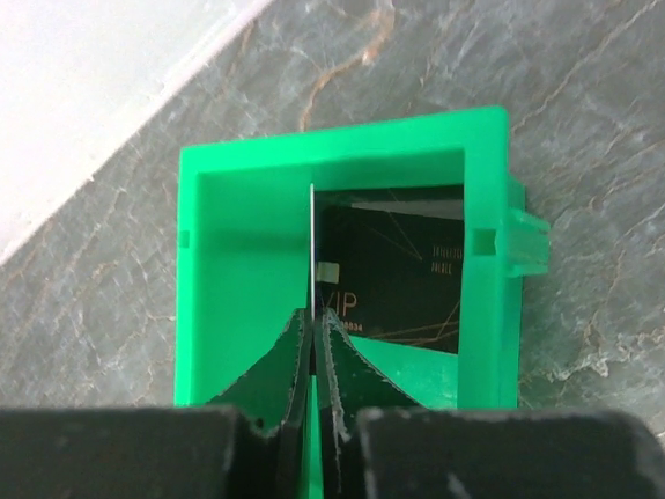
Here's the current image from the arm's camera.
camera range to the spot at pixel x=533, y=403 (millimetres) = 195
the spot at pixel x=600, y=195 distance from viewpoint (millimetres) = 186
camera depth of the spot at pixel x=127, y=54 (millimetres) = 272
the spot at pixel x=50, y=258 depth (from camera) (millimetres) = 375
